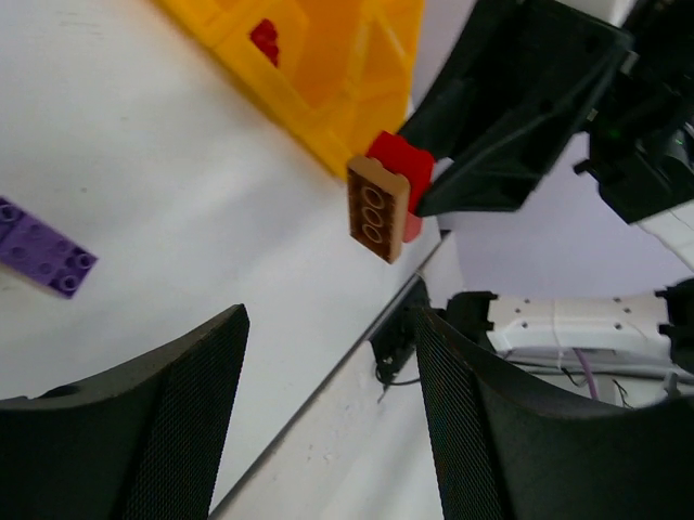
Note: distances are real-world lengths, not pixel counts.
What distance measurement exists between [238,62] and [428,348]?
13.11 inches

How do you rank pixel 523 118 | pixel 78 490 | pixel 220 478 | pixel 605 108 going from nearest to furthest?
pixel 78 490 → pixel 523 118 → pixel 605 108 → pixel 220 478

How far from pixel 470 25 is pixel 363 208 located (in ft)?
0.39

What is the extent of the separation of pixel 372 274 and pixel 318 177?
0.17m

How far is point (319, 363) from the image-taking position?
0.50 meters

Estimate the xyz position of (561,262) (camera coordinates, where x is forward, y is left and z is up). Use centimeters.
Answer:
(79.4, -40.6, 0.0)

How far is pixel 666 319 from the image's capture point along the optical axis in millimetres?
449

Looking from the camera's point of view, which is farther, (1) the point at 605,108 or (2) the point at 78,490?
(1) the point at 605,108

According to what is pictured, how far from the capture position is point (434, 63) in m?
0.73

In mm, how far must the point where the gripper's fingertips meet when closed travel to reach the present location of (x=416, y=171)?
88

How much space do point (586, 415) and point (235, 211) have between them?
0.38 metres

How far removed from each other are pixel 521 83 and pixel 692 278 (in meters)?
0.39

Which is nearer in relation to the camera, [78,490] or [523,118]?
[78,490]

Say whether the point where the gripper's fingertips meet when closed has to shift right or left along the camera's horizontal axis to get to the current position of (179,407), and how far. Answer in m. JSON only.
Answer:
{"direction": "left", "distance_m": 0.031}

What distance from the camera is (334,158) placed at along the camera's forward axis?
481mm

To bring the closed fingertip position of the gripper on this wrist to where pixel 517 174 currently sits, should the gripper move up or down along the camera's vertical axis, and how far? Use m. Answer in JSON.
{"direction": "up", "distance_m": 0.066}

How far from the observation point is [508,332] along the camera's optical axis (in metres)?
0.54

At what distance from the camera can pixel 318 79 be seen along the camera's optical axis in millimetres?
447

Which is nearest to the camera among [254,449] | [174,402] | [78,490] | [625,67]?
[78,490]

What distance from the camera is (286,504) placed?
43.1cm

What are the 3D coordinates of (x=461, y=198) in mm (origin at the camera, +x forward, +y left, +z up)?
(231, -63, 35)

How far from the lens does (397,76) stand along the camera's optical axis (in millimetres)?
555

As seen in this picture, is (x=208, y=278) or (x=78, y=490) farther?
(x=208, y=278)

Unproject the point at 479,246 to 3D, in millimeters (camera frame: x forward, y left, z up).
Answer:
(859, -272, 33)

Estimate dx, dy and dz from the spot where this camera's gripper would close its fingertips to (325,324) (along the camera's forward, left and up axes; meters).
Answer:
(0.361, 0.018, -0.056)

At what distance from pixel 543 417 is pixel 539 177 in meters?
0.21

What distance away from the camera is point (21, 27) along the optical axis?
0.26 metres
